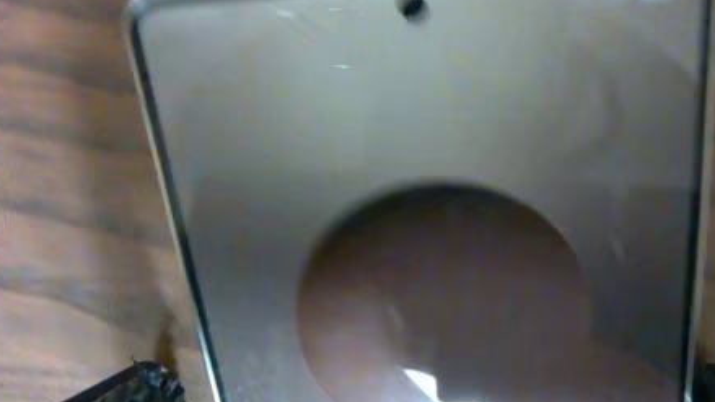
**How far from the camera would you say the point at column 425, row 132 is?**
7.8 centimetres

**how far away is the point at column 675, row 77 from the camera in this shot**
7.1 centimetres

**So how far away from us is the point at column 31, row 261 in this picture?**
9.4 centimetres

